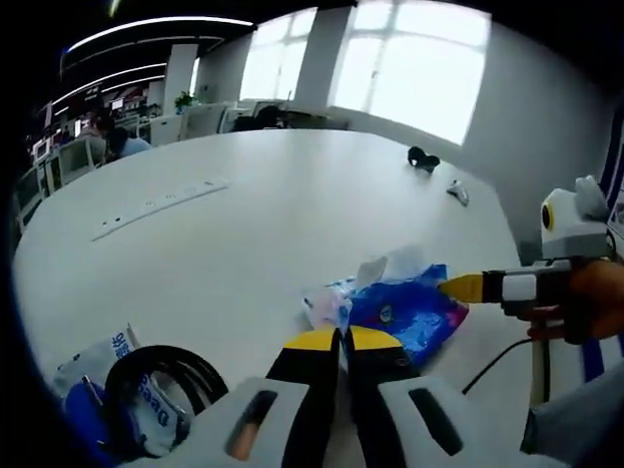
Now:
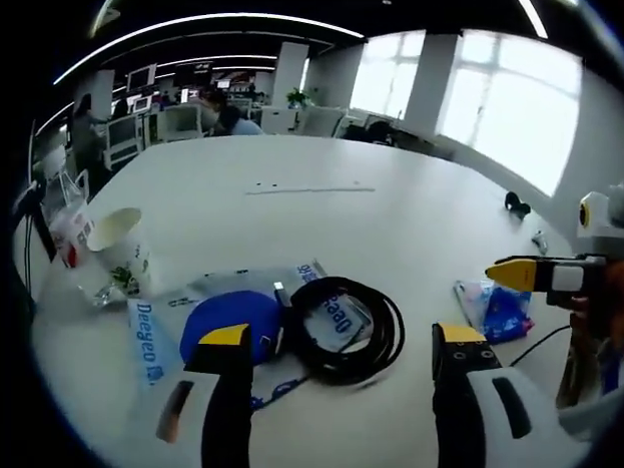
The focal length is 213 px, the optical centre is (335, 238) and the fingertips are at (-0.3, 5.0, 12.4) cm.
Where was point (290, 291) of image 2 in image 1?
[104, 379]
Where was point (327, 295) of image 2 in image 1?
[137, 376]
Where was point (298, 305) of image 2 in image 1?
[113, 398]
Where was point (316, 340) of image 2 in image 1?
[146, 436]
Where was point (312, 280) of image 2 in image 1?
[121, 357]
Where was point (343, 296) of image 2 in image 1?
[151, 376]
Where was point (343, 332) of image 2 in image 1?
[165, 425]
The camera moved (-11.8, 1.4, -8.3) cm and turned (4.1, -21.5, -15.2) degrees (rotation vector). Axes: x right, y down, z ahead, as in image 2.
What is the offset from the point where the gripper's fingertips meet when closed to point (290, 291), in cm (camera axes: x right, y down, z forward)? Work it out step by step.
Match in image 1: (104, 379)
Lens distortion: too large to triangulate
Depth ≈ 20.4 cm
Right of the camera ≈ -4.4 cm
Down from the camera ≈ 5.2 cm
Offset = (right, down, depth) − fingertips = (-4.4, 5.2, 20.4) − (-0.3, 5.0, 12.4) = (-4.1, 0.2, 8.0) cm
Between the fingers? no
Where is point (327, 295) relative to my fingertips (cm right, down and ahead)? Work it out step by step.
Match in image 1: (137, 376)
Lens distortion: too large to triangulate
Depth ≈ 20.1 cm
Right of the camera = (x − centre x) × depth ÷ focal length = (327 − 335) × 20.1 ÷ 213 = -0.8 cm
Down from the camera = (y − centre y) × depth ÷ focal length = (295 − 238) × 20.1 ÷ 213 = 5.4 cm
Offset = (right, down, depth) − fingertips = (-0.8, 5.4, 20.1) − (-0.3, 5.0, 12.4) = (-0.5, 0.4, 7.7) cm
Between the fingers? no
